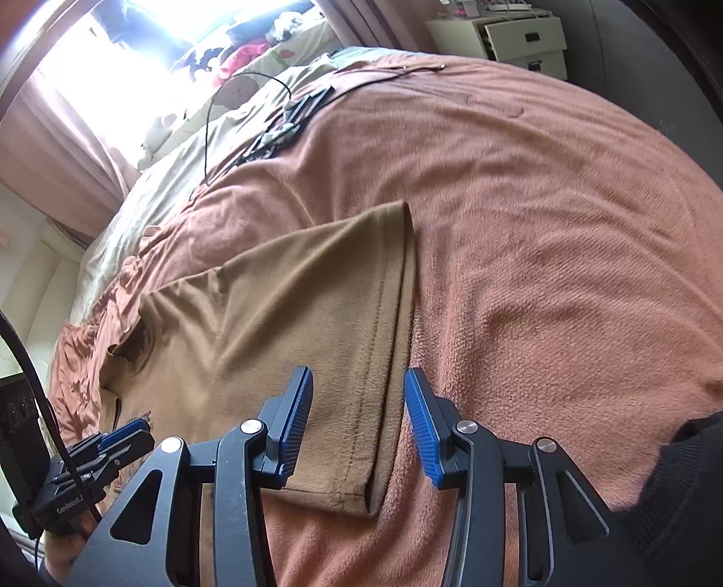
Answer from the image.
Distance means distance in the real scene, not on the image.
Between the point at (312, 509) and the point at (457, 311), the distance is 13.7cm.
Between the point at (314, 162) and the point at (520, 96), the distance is 22.9cm.
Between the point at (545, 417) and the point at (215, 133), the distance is 105.1cm.
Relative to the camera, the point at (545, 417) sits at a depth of 10.2cm.
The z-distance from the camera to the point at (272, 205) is 29.3cm.
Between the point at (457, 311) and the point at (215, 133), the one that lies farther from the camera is the point at (215, 133).
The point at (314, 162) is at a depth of 27.7cm.
